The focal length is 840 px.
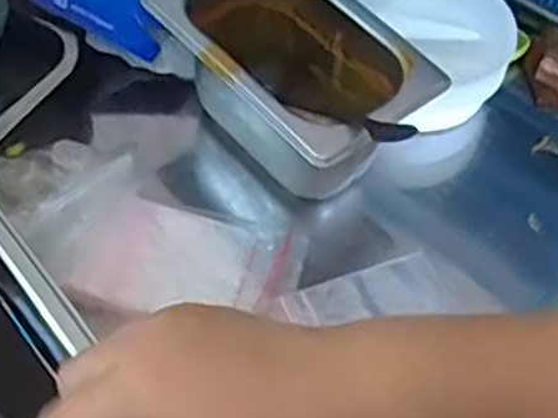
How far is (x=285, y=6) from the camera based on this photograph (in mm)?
575

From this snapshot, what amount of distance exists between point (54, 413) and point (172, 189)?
1.277 ft

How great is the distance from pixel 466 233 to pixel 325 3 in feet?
1.390

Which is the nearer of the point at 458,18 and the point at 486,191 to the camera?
the point at 458,18

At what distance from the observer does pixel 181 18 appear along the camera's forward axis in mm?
525

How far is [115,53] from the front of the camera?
600 mm

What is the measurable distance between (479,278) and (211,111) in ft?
1.543

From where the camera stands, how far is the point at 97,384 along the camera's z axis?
1.018ft

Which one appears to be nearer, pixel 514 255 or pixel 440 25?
pixel 440 25

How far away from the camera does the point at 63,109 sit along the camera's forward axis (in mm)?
626

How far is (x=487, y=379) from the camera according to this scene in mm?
329

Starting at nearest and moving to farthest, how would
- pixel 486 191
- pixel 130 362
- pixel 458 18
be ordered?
pixel 130 362
pixel 458 18
pixel 486 191

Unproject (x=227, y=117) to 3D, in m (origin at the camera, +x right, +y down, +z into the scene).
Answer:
(-0.035, -0.063, 0.579)

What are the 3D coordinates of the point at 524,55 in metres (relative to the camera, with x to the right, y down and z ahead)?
(0.192, -0.120, 0.653)

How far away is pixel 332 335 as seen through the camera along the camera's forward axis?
33.6 centimetres

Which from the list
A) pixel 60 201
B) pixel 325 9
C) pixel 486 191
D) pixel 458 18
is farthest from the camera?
pixel 486 191

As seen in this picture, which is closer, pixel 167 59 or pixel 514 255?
pixel 167 59

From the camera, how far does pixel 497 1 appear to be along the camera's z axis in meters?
0.607

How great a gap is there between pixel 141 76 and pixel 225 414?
366mm

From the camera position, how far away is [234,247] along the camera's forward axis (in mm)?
544

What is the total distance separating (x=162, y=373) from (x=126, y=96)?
375 mm

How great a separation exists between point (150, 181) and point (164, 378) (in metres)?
0.401

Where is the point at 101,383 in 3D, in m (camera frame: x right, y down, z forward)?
(-0.065, 0.064, 0.310)
